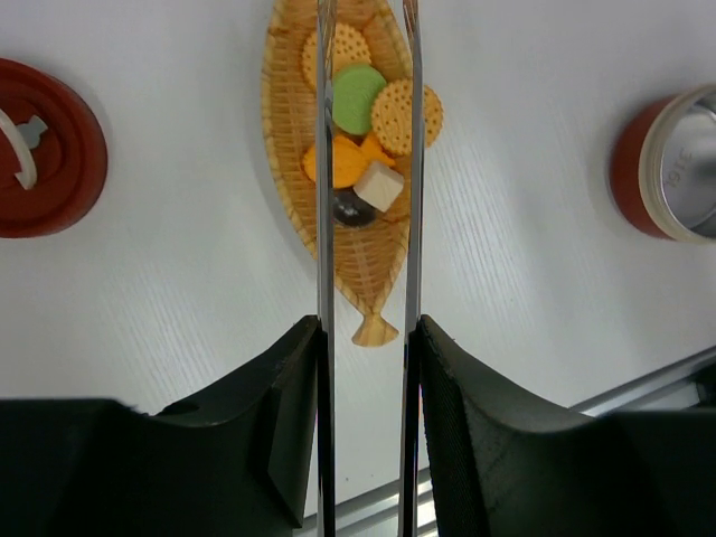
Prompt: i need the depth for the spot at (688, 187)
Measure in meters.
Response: The depth is 0.356 meters.

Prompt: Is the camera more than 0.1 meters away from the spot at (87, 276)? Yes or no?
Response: Yes.

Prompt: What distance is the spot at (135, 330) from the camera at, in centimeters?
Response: It's about 32.6 centimeters away.

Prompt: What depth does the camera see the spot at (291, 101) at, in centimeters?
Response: 29.8 centimeters, roughly.

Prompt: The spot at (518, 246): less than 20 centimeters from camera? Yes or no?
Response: No.

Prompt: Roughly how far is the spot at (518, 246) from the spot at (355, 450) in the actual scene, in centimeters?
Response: The distance is about 21.5 centimeters.

